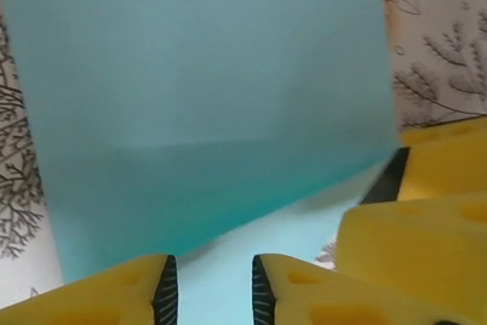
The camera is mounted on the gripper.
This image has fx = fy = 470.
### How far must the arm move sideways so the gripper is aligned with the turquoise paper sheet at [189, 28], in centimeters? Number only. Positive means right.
-0.7

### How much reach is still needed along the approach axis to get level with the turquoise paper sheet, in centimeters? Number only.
5.3

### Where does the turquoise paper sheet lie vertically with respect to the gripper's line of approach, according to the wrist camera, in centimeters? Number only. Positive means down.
-3.4

